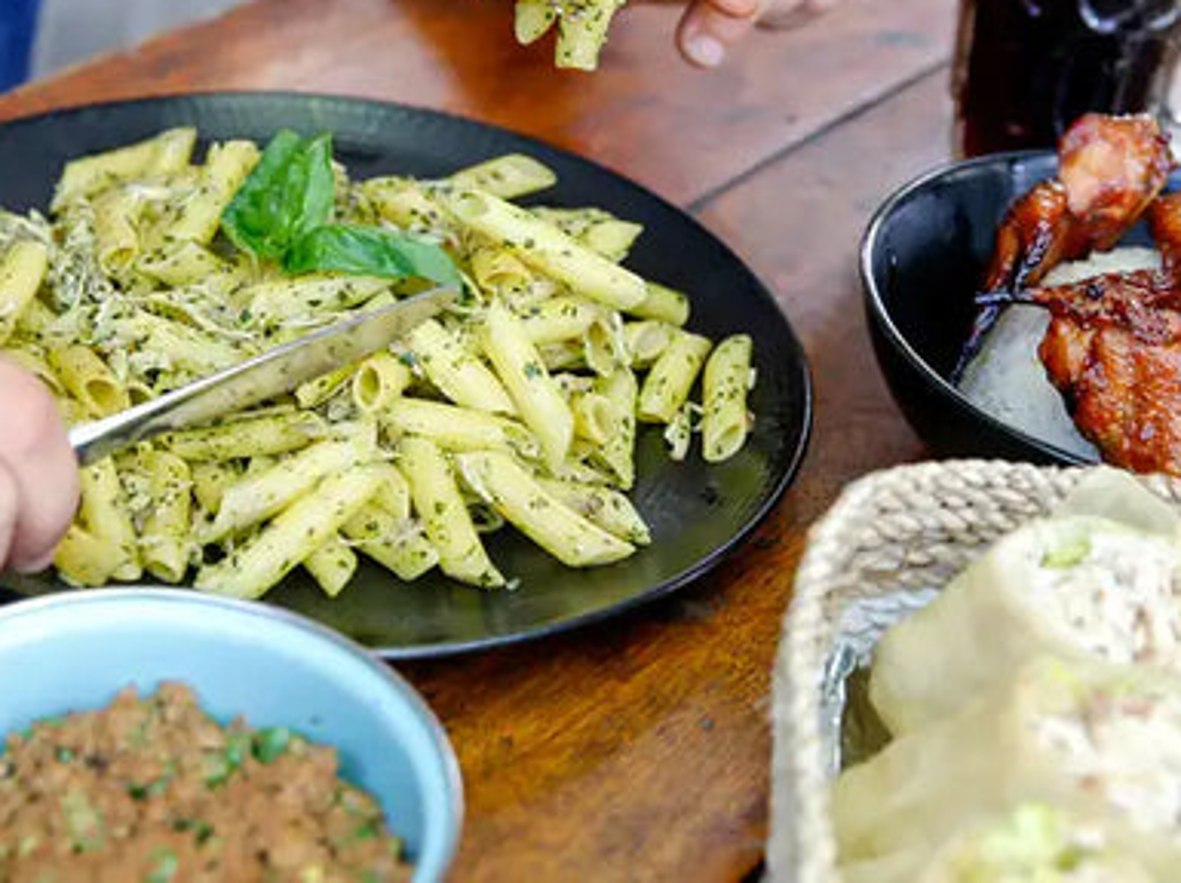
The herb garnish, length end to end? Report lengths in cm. 6.4
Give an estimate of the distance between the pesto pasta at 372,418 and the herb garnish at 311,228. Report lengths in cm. 5.8
